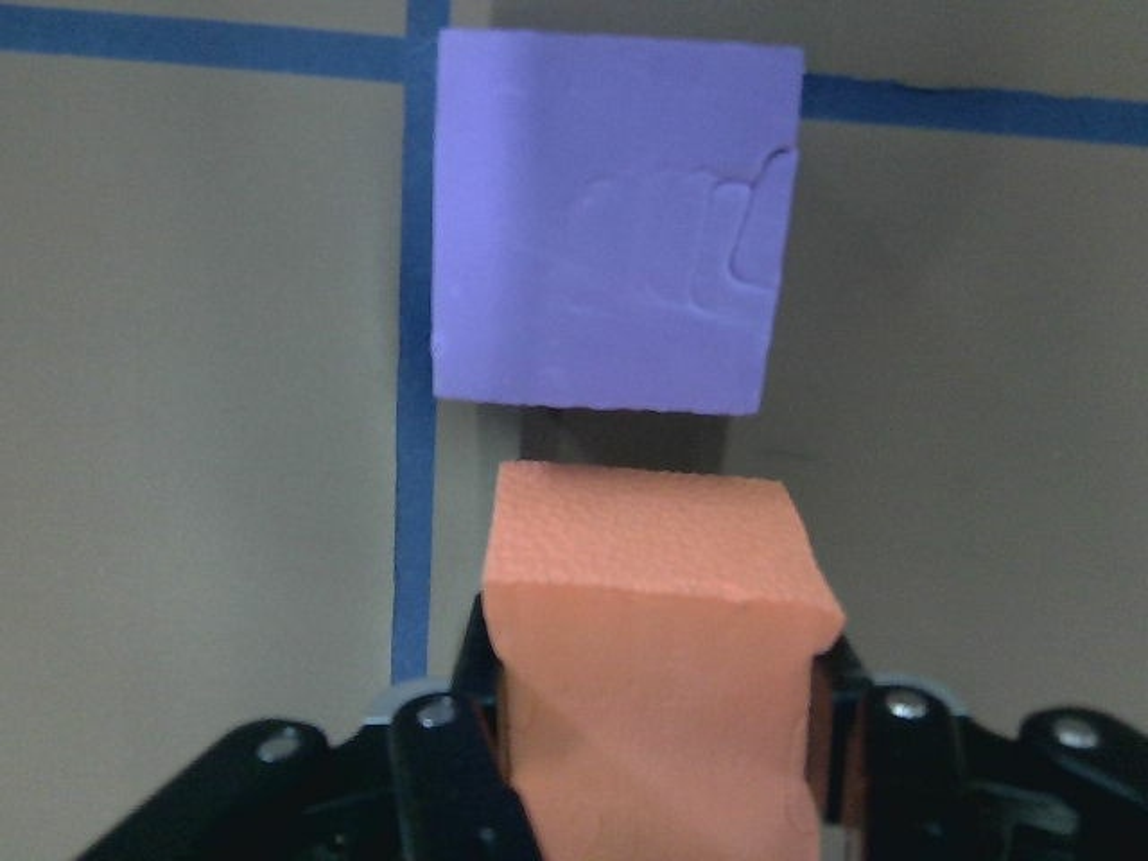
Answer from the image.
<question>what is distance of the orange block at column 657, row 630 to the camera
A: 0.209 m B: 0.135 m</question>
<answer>B</answer>
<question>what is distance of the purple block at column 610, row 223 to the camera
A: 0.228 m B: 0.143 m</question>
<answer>B</answer>
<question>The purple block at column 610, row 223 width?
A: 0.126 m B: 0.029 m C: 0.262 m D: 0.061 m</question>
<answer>D</answer>
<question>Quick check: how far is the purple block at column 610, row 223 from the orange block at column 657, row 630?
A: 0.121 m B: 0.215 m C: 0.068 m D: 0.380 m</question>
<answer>C</answer>
